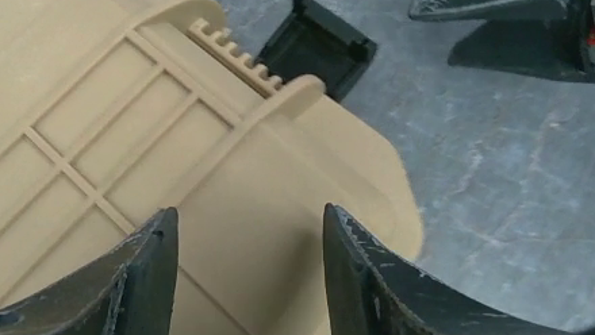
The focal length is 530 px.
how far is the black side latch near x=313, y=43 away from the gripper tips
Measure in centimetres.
about 14.4 cm
